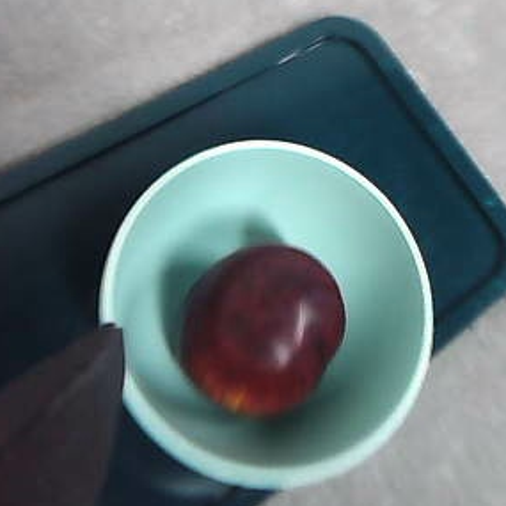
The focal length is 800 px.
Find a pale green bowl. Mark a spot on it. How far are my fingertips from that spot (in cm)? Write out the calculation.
Where the fingertips would meet: at (341, 341), depth ~ 12.3 cm
Pale green bowl: at (244, 192), depth ~ 33.6 cm
Ahead = object depth - fingertip depth = 33.6 - 12.3 = 21.3 cm
Right of the fingertips ~ -3.9 cm
Down from the fingertips ~ -1.1 cm
Total distance = sqrt(ahead**2 + right**2 + down**2) = sqrt(21.3**2 + (-3.9)**2 + (-1.1)**2) = 21.7 cm
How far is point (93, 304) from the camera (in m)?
0.32
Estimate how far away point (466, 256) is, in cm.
38.8
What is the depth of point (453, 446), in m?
0.35
